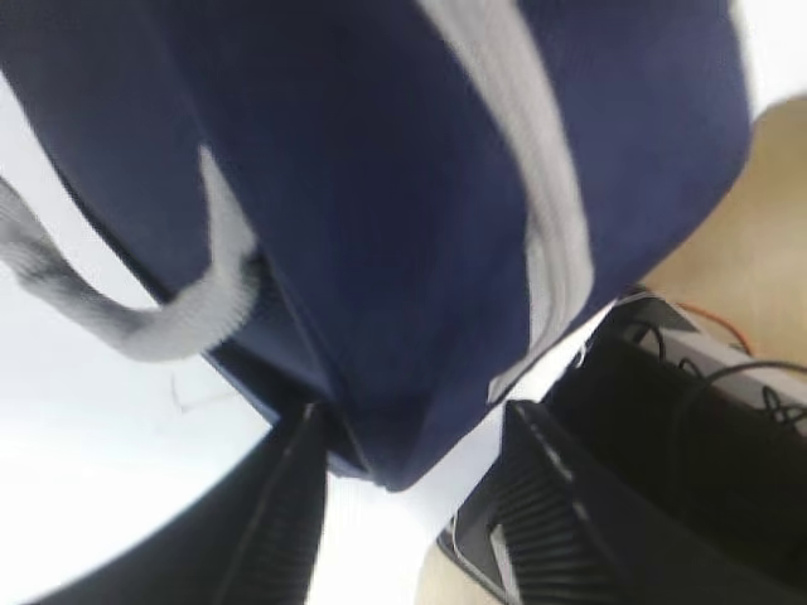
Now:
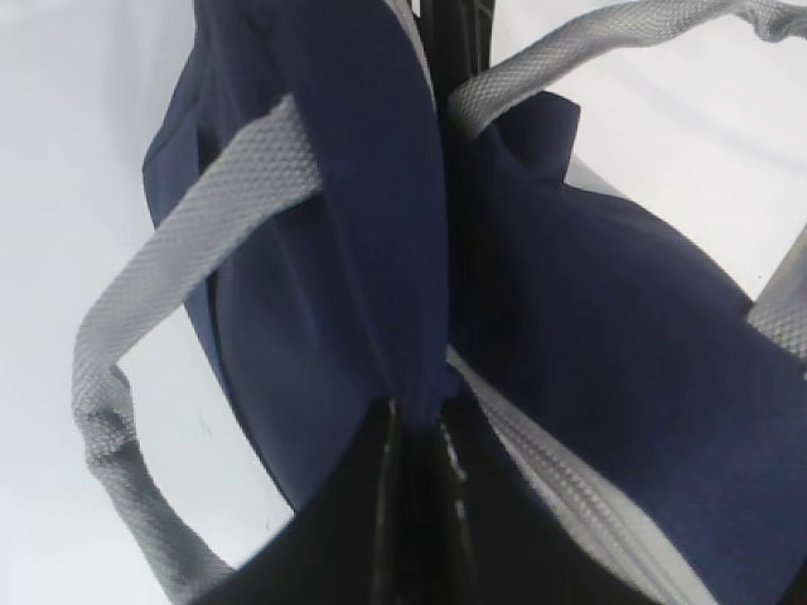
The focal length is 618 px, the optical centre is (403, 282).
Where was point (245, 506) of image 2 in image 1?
[143, 410]
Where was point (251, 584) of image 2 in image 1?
on the gripper
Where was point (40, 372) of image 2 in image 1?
out of view
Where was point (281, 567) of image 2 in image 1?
on the gripper
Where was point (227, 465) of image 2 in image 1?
[127, 369]
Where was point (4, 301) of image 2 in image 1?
out of view
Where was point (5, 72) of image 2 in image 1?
out of view
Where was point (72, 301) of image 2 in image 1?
out of view
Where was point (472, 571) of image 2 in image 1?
on the gripper
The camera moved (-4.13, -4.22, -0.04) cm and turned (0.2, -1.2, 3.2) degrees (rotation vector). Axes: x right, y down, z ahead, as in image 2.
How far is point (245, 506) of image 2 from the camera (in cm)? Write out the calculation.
Match in image 1: (143, 410)
Lens distortion: small
With the camera's turn undone = (143, 410) rotated by (-0.2, 1.2, -3.2) degrees = (165, 425)
Shift in y = 425 - 506 = -81 px
Pixels from centre = 425 - 282 = 143 px
Depth = (focal length * move down - pixels from centre * move ahead) / shift = (618 * (-4.22) - 143 * (-0.04)) / (-81) = (-2607.96 - (-5.72)) / (-81) = -2602.24 / (-81) = 32.1 cm
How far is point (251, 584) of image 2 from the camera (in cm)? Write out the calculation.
Match in image 1: it moves with the camera, so can't triangulate
Depth ≈ 6.3 cm
